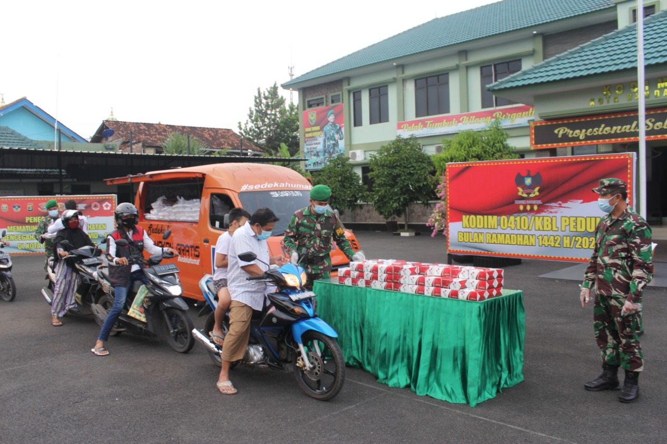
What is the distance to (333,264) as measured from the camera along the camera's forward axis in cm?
834

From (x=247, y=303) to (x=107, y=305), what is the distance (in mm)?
3219

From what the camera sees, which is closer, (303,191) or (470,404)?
(470,404)

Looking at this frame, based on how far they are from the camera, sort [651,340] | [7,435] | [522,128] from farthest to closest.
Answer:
[522,128] → [651,340] → [7,435]

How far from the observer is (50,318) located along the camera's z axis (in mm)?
8609

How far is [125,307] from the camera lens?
23.0 feet

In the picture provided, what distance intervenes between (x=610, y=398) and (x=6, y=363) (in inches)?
245

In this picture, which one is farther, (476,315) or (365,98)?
(365,98)

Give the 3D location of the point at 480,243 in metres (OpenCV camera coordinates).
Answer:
(2.82, 0.41, 10.72)

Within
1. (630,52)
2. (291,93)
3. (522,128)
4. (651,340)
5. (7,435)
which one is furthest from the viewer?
(291,93)

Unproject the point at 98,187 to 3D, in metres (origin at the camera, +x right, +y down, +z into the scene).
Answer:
(-10.16, -1.51, 24.09)

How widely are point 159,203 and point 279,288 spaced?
5710mm

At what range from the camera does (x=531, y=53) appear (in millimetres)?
22859

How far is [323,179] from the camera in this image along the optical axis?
85.3 feet

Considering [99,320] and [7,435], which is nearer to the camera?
[7,435]

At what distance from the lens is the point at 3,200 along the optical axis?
49.2 ft

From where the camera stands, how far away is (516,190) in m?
10.2

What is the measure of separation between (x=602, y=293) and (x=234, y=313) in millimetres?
3286

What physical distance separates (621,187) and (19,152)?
17.6 meters

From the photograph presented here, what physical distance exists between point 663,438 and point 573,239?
5.82m

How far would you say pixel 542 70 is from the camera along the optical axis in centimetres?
1323

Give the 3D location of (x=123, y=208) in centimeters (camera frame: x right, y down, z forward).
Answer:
(-255, -16, 677)

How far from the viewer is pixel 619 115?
12.2m
